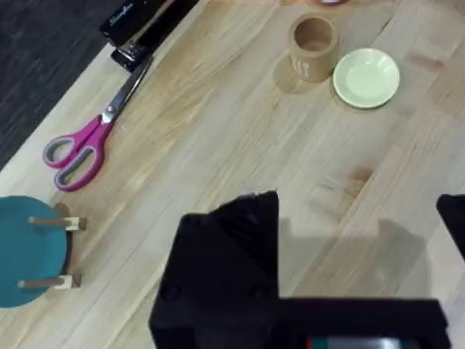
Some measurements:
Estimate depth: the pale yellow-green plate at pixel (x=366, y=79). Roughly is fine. 44 centimeters or so.
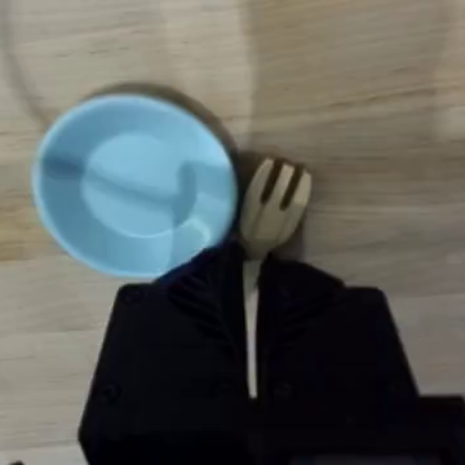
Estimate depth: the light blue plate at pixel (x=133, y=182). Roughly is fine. 19 centimeters or so.
